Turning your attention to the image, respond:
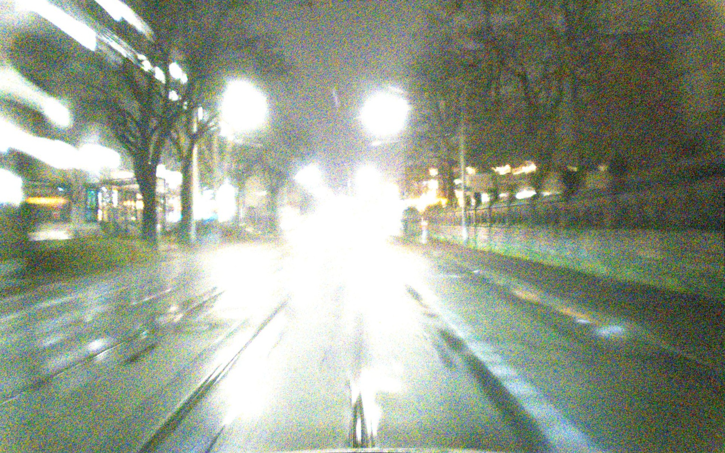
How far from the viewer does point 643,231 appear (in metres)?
14.0

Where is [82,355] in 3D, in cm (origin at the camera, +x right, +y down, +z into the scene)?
(-326, 144, 695)

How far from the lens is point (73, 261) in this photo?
1849 centimetres

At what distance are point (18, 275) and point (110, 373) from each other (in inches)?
478

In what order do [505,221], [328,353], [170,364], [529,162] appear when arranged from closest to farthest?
[170,364] → [328,353] → [505,221] → [529,162]

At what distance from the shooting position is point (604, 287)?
1247 centimetres

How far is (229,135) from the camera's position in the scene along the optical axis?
39.3 m

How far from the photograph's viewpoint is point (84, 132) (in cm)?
4705

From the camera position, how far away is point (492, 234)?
2943cm

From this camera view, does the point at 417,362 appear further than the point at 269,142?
No

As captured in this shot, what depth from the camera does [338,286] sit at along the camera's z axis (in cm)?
1435

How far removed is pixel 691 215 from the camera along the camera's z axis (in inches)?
467

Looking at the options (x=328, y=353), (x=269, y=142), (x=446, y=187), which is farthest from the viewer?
(x=446, y=187)

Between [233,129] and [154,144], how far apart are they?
12.2m

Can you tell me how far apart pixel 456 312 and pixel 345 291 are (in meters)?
3.28

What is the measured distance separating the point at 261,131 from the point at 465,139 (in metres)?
14.7

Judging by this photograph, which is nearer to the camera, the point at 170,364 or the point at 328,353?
the point at 170,364

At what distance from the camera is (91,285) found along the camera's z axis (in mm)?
14785

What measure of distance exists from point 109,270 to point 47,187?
26.8 m

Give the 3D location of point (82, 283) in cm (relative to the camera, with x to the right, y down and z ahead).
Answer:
(-729, 148, 1556)

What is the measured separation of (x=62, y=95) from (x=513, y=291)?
21.9m

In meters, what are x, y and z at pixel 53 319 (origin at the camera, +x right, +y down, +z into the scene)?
(-4.85, 1.42, 9.38)
